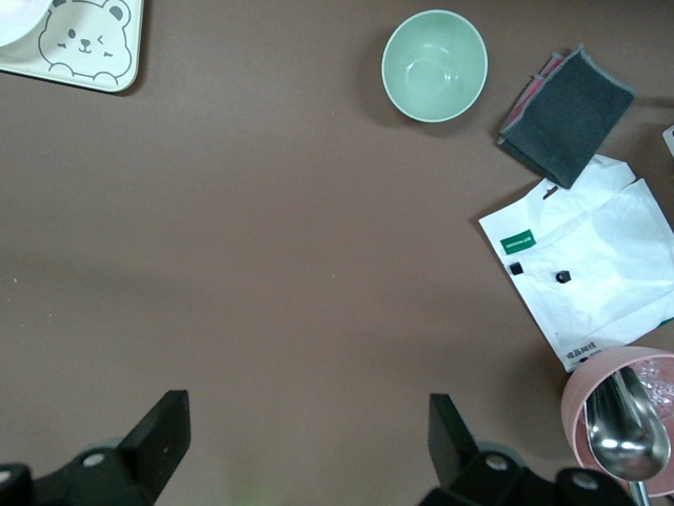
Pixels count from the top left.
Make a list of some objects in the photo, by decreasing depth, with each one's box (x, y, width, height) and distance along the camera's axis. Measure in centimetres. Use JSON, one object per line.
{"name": "white paper bag", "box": [480, 156, 194, 215], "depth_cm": 55.3}
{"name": "metal spoon", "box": [586, 367, 85, 139], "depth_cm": 54.2}
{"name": "pink bowl", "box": [561, 346, 113, 151], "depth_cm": 52.0}
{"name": "dark gray cloth", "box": [499, 47, 135, 142], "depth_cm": 50.8}
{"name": "white bear tray", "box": [0, 0, 143, 93], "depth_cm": 50.7}
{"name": "green bowl", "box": [381, 9, 107, 113], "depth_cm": 50.1}

